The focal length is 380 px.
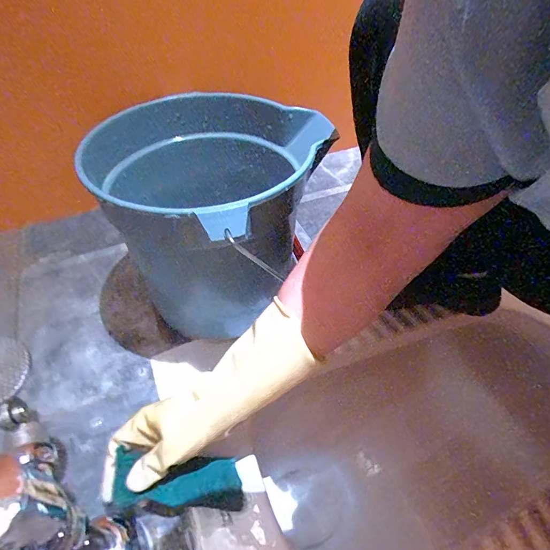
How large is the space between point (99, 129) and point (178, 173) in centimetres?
12.9

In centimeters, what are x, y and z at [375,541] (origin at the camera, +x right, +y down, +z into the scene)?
(13.4, 35.5, 50.2)

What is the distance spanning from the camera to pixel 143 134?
50.6cm

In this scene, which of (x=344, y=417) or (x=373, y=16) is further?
(x=344, y=417)

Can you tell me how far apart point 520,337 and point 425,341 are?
13.1 cm

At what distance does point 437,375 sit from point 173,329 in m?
0.410

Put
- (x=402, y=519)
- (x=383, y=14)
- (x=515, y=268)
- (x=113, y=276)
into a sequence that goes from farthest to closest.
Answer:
(x=113, y=276), (x=515, y=268), (x=402, y=519), (x=383, y=14)

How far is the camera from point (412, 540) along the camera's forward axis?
490 mm

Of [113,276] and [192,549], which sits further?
[113,276]

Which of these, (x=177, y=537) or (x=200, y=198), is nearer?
(x=177, y=537)

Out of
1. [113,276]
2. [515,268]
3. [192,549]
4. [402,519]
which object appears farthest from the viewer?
[113,276]

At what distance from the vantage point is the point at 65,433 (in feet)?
1.492

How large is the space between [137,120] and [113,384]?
350mm

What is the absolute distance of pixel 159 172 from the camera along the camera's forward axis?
0.542 m

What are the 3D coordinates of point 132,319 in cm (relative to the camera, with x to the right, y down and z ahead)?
(-21.7, 6.8, 57.6)

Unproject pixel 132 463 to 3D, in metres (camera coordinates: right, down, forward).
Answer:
(-0.141, 0.187, 0.373)

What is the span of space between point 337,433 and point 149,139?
1.671ft

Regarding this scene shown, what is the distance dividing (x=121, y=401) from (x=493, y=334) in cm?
54.0

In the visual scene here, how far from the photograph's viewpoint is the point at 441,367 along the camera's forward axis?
0.583 metres

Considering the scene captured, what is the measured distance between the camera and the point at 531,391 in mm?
535

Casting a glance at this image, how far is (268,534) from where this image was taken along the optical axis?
395 millimetres

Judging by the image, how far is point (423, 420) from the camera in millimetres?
568

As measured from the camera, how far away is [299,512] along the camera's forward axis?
54.8cm
